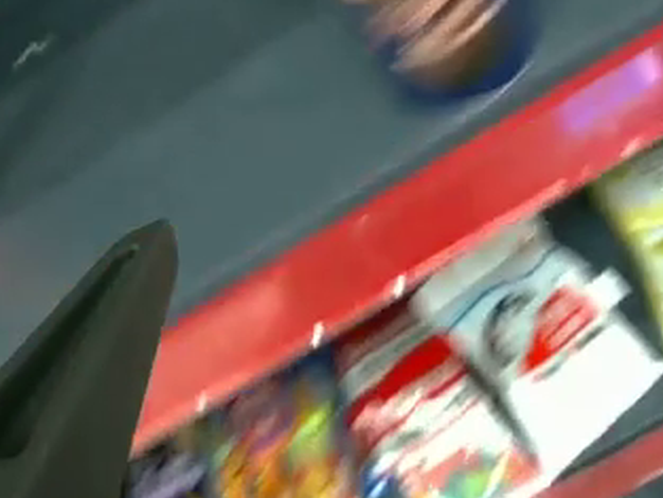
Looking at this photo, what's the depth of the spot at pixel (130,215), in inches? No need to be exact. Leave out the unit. 14
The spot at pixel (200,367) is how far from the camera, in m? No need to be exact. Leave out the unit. 0.31
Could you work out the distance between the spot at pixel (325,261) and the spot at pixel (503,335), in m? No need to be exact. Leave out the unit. 0.39
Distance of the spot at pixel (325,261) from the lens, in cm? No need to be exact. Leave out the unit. 29
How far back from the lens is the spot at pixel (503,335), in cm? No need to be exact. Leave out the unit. 63
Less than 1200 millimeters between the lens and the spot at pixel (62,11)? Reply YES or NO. YES.
